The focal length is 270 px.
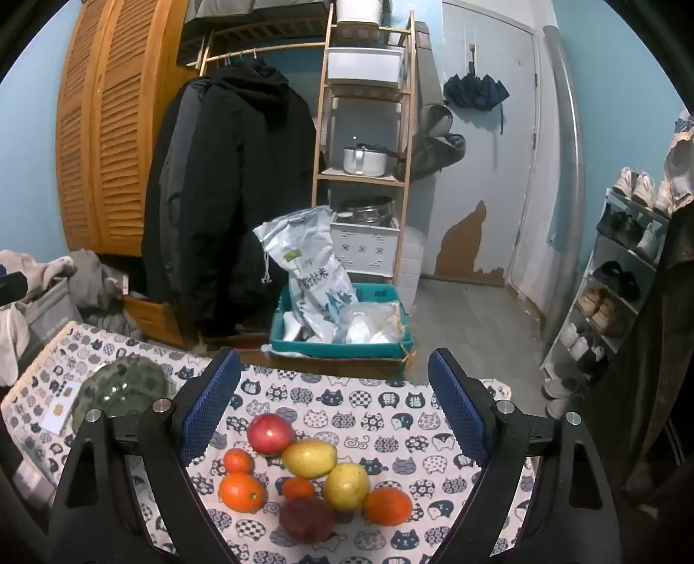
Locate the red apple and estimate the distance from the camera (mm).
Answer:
(270, 434), 326 mm

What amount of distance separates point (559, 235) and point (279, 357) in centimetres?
168.2

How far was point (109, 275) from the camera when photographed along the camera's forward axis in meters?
0.866

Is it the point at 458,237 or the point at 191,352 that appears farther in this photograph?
the point at 458,237

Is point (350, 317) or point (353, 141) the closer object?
point (350, 317)

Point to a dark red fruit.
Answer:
(307, 519)

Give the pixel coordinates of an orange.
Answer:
[242,491]

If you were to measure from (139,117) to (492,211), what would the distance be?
1.909 meters

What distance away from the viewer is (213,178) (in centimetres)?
60.5

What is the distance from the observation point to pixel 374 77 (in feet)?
1.991

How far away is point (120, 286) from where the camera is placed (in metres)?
0.894

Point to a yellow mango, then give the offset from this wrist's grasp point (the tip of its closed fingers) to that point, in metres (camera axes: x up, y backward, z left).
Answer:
(309, 458), offset (-0.205, -0.177, 0.037)

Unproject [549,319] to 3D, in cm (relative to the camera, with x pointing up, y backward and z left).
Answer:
(-21.9, -113.2, -119.6)

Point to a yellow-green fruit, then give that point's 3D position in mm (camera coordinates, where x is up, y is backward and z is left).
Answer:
(347, 486), at (-266, -272, -16)

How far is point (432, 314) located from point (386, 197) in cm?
75.0

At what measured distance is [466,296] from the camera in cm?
159.3

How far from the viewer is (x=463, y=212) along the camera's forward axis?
1.535 m

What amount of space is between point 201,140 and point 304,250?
41.6 cm

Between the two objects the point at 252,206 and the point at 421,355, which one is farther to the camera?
the point at 421,355

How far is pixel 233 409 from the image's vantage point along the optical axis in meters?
0.414

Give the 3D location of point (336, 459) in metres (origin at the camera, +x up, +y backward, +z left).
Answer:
(-0.252, -0.319, -0.001)

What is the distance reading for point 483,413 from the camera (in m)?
0.067
